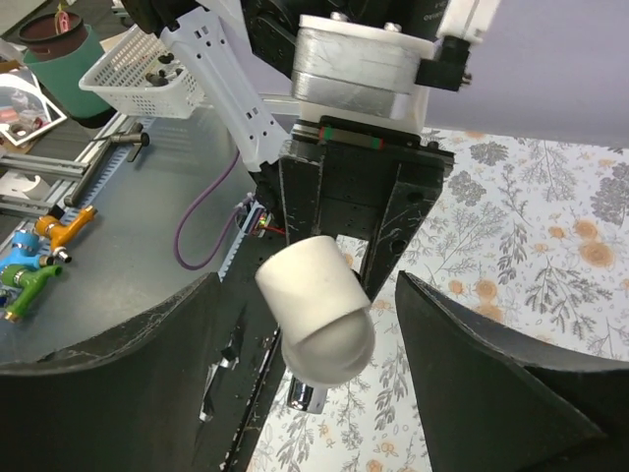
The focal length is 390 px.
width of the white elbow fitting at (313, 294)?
32 mm.

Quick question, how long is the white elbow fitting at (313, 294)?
56 mm.

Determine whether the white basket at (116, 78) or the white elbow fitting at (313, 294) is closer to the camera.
The white elbow fitting.

